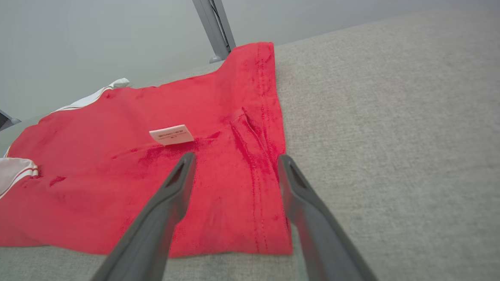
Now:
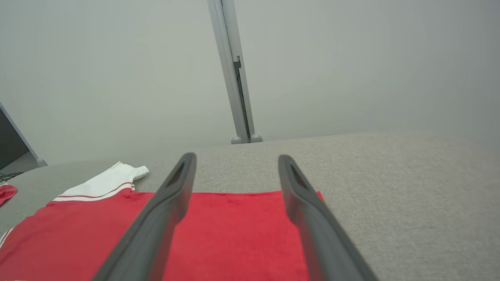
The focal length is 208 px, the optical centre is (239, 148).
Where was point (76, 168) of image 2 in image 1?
[22, 127]
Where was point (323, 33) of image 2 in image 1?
out of view
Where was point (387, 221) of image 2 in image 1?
[415, 160]
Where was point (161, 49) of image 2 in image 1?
out of view
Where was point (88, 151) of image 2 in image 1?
[55, 102]
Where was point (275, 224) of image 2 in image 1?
[236, 182]
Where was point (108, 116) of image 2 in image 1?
[56, 56]
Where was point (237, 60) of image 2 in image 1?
out of view
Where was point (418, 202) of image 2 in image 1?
[466, 122]
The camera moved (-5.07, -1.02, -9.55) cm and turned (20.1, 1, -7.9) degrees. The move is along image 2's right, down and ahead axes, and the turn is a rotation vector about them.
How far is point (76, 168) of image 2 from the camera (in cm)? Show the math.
In image 1: (22, 127)
Lens distortion: too large to triangulate
Depth by eye ~ 48.3 cm
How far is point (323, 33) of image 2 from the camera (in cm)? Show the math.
In image 1: out of view, so can't triangulate
Depth by eye ~ 53.7 cm
